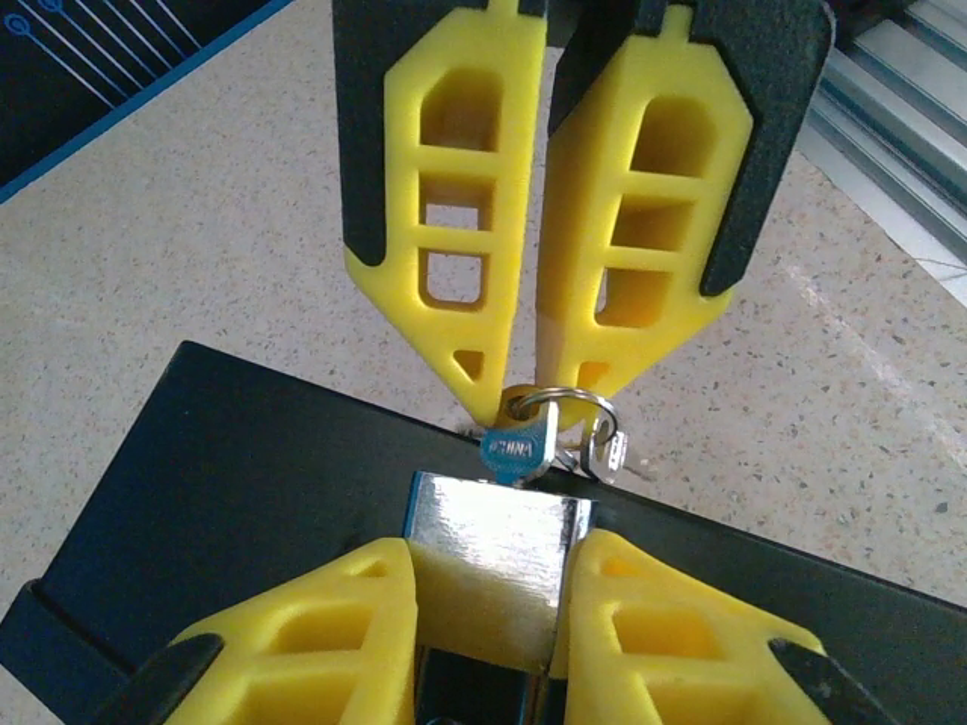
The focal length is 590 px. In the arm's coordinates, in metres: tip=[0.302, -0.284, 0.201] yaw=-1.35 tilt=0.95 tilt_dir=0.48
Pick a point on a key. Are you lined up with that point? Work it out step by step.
Key: pixel (512, 450)
Spot straight below the gripper: (491, 577)
Error right in the picture: about 0.004 m
Error up in the picture: about 0.020 m
Picture right, in the arm's axes = (cos(yaw), sin(yaw)) = (cos(-1.35), sin(-1.35)) = (0.219, -0.976)
Picture up, in the arm's axes = (-sin(yaw), cos(yaw)) = (0.976, 0.219)
Move = error right * picture right + error up * picture up = 0.004 * (0.219, -0.976) + 0.020 * (0.976, 0.219) = (0.020, 0.000) m
Goal = tip + move = (0.302, -0.284) + (0.020, 0.000) = (0.322, -0.284) m
Distance to move = sqrt(0.020^2 + 0.000^2) = 0.02000 m
Lined up (within 0.02 m)? 0.02000 >= 0.02, so no
